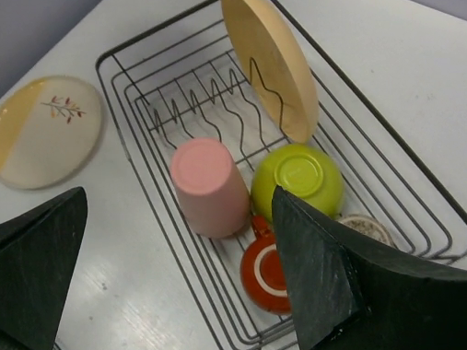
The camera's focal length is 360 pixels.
How far is the salmon-pink tumbler @ (211, 190) from the lime-green bowl @ (300, 168)? Roughly is fine. Write numbers in words.
Answer: Twelve centimetres.
For my lab report, what is the width of the salmon-pink tumbler? Roughly is fine. Write numbers in words.
Answer: Seven centimetres.
Quick check: how far is the cream plate @ (42, 133) from the dish rack @ (176, 87)? Roughly is fine. Write numbers in words.
Answer: Twenty-three centimetres.
